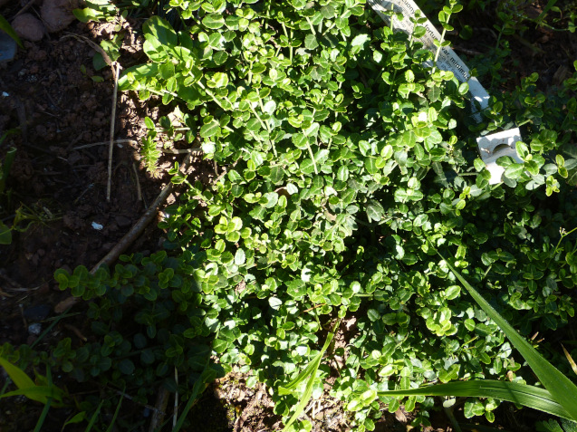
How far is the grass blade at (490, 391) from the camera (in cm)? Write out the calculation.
Edges: (378, 392), (573, 418)
Actual span ≈ 12.7 cm
Span in the image = √((573 - 378)² + (418 - 392)²) = 197 px
Focal length ≈ 900 px
Distance = focal length · actual span / span in the image = 900 · 12.7 / 197 = 58.0 cm
